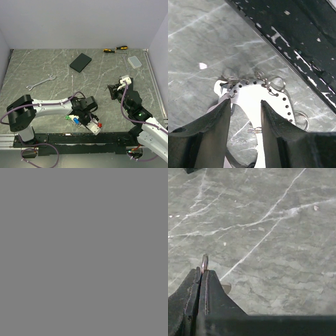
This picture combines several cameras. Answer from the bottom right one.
Can you measure the spot at (229, 254) to the spot at (225, 205)?
A: 8.3 cm
B: 4.1 cm
A: 8.3 cm
camera to the spot at (224, 285) distance pls
A: 17.3 cm
B: 8.5 cm
C: 72.7 cm
D: 35.5 cm
D: 35.5 cm
Camera-to-spot at (243, 184) range?
A: 44.1 cm
B: 25.9 cm
A: 44.1 cm
Would the spot at (256, 278) be more than 70 cm from the camera in this shot?
A: No
B: Yes
A: No
What's the z-distance of the spot at (225, 205) from the camera?
A: 42.0 cm
B: 64.0 cm
C: 97.5 cm
A: 42.0 cm
What's the depth to the spot at (227, 202)?
A: 80.7 cm
B: 22.2 cm
C: 42.3 cm
C: 42.3 cm
Say the depth of the spot at (229, 254).
A: 73.4 cm
B: 37.9 cm
B: 37.9 cm
